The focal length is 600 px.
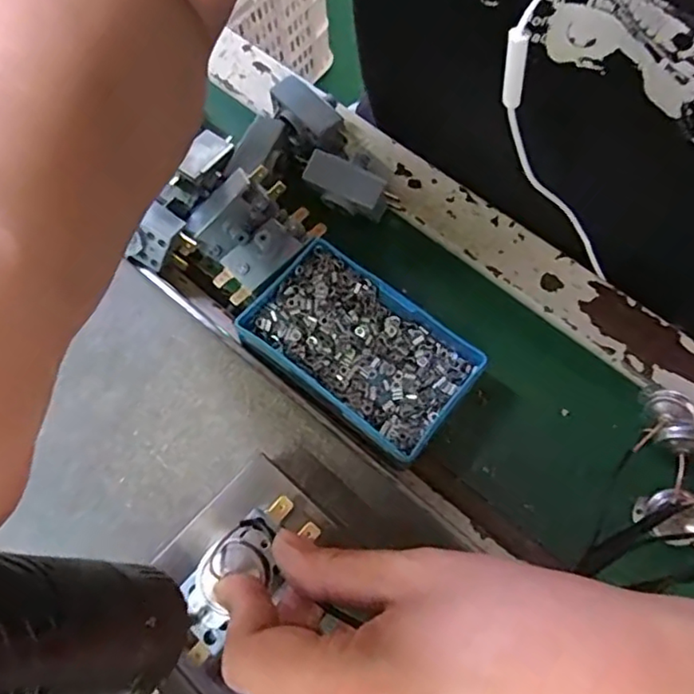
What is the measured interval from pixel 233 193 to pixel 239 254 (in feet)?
0.108

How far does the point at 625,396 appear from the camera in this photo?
0.315 m

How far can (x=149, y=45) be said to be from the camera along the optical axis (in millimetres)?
222

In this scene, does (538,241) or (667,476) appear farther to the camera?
(538,241)

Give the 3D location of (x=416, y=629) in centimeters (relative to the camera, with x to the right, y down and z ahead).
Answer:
(1.9, 7.7, 16.4)

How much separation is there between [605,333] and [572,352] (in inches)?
0.86

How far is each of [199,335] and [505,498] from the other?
177 millimetres

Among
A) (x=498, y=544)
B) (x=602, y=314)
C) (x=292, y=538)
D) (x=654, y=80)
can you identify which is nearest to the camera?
(x=292, y=538)

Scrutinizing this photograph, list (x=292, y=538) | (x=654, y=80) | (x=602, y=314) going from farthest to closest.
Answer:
(x=602, y=314) → (x=654, y=80) → (x=292, y=538)

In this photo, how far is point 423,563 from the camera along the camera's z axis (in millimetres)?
188

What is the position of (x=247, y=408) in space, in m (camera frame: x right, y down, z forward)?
(-0.048, 0.030, 0.294)

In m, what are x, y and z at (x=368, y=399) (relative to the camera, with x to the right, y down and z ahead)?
(0.011, 0.027, 0.318)

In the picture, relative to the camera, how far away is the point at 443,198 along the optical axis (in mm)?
361

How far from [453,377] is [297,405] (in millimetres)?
83

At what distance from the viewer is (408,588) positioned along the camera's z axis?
0.595 ft

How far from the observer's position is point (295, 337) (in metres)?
0.320

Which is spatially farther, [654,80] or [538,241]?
[538,241]

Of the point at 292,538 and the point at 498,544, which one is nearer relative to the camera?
the point at 292,538

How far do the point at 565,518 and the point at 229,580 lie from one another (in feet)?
0.580

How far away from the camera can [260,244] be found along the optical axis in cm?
32.1

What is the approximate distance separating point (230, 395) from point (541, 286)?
0.181 meters

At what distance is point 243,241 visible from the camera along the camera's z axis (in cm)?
33.2

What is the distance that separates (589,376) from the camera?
32.2 centimetres
